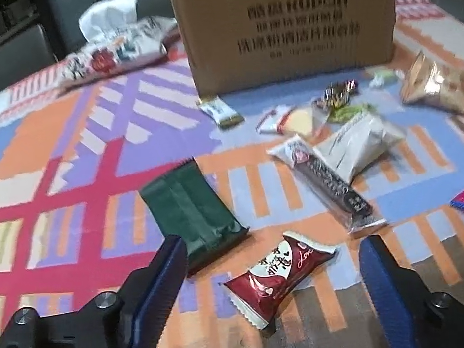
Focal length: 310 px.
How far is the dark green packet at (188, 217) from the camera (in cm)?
21.7
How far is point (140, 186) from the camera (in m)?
0.244
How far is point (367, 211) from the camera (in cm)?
18.4
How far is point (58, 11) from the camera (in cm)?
118.5
